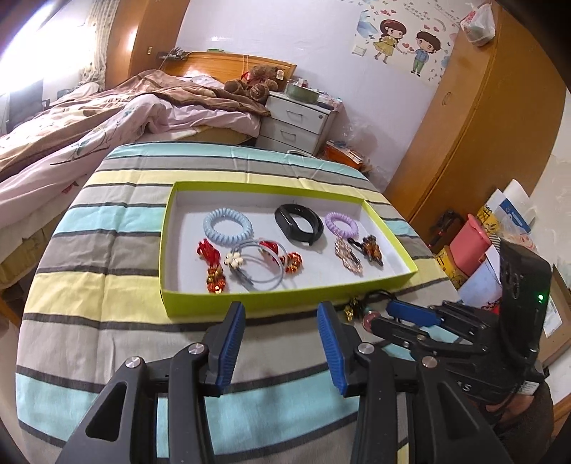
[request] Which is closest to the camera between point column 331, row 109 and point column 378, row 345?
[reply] point column 378, row 345
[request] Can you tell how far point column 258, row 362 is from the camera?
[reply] 14.9 centimeters
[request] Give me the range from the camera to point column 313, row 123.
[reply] 114.6 centimeters
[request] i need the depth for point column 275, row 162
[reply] 40.9 centimeters
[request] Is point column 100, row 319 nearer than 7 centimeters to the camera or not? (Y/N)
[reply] N
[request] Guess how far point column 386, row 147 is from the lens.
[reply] 145.7 centimeters
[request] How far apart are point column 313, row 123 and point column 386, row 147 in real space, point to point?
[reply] 70.8 centimeters
